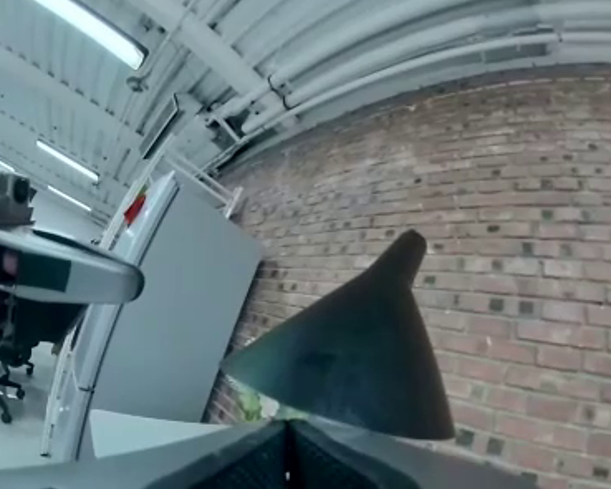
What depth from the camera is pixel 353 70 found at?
4.346 ft

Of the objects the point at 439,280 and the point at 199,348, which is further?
the point at 199,348

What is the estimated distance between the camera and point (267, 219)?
1.52 meters

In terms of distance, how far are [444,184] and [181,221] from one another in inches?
39.80

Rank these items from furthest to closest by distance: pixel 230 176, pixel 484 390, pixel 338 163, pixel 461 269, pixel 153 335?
pixel 230 176 → pixel 338 163 → pixel 153 335 → pixel 461 269 → pixel 484 390

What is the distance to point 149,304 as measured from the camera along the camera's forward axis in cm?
80.3

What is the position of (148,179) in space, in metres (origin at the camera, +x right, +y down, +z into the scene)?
(-0.917, -0.411, 1.338)

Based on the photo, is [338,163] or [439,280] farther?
[338,163]

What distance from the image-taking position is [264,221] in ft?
5.04

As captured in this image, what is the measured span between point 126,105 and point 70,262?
11.640 ft

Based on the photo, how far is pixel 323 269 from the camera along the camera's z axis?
1.03 m

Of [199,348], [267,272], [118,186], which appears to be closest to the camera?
[199,348]

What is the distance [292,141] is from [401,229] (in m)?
1.33

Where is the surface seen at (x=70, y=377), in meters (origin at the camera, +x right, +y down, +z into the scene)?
(-1.045, 0.543, 0.740)

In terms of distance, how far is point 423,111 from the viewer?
3.927 ft

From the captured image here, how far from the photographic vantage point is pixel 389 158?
3.795ft

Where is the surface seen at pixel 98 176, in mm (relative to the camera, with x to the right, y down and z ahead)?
(-3806, -1424, 3872)

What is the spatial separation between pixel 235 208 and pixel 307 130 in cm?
80.0

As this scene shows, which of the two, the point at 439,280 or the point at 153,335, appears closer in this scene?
the point at 439,280

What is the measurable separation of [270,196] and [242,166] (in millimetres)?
874

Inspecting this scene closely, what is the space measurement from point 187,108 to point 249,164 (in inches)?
31.76

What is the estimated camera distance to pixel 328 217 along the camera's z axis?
1.19m

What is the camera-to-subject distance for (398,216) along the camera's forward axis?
0.95m
